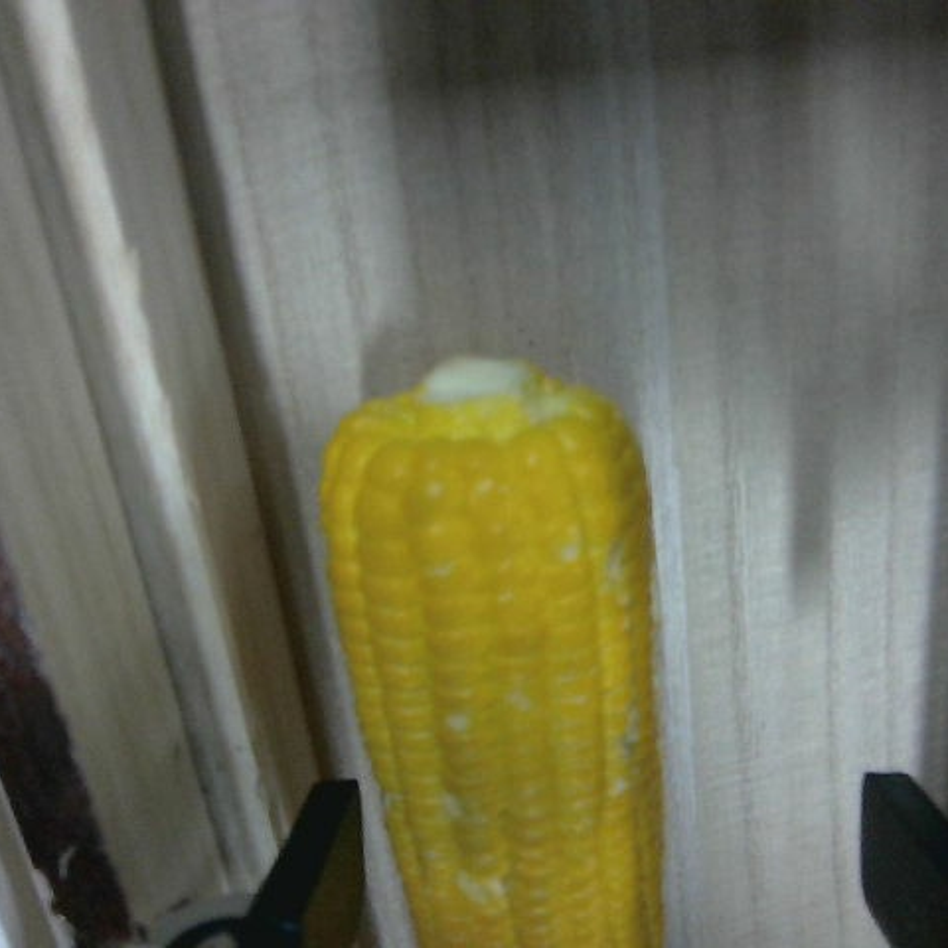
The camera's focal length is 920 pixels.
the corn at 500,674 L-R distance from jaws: Left by 0.7 in.
